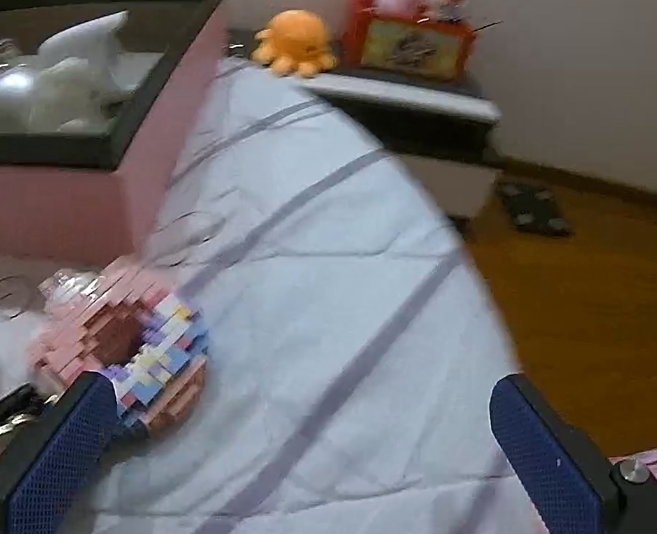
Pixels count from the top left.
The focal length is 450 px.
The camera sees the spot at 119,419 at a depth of 10.9 cm.
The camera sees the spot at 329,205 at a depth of 20.2 cm.
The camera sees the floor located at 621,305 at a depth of 124.6 cm.
